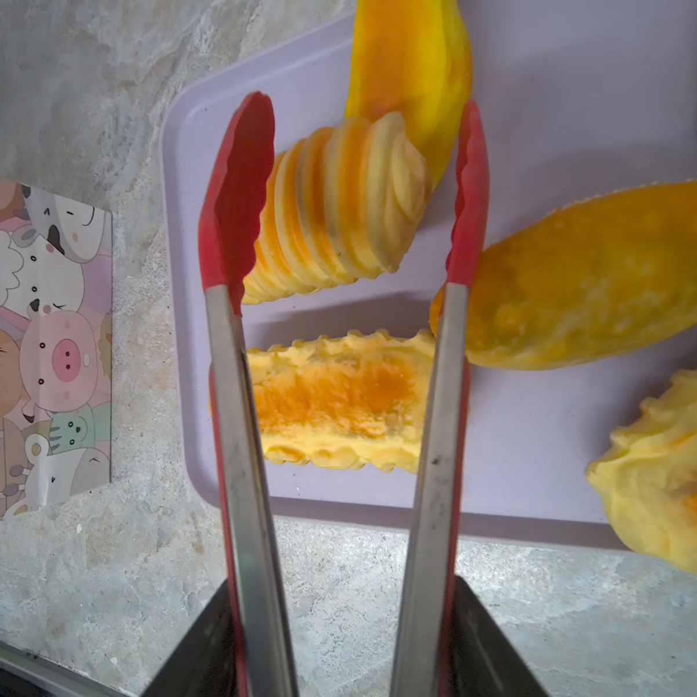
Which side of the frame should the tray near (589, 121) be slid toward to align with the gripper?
Left
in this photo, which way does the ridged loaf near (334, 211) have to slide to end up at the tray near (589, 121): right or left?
Right
